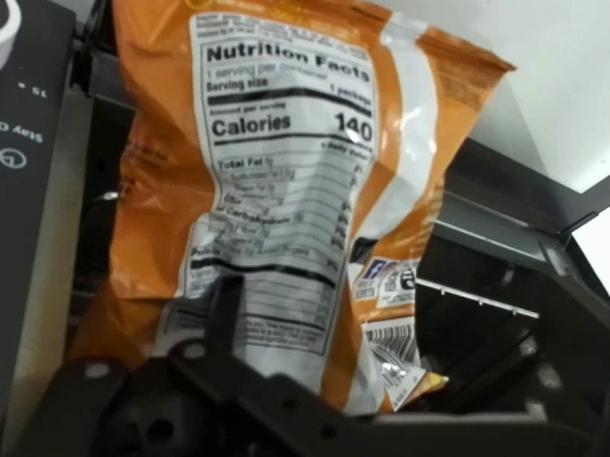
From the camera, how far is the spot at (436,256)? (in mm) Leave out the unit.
285
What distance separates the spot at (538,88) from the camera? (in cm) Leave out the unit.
23.5
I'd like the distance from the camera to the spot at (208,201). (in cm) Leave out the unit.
13.4
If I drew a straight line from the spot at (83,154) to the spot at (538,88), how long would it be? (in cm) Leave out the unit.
18.5
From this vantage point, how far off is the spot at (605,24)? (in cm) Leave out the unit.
21.3
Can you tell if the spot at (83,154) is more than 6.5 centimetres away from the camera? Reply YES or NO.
YES.
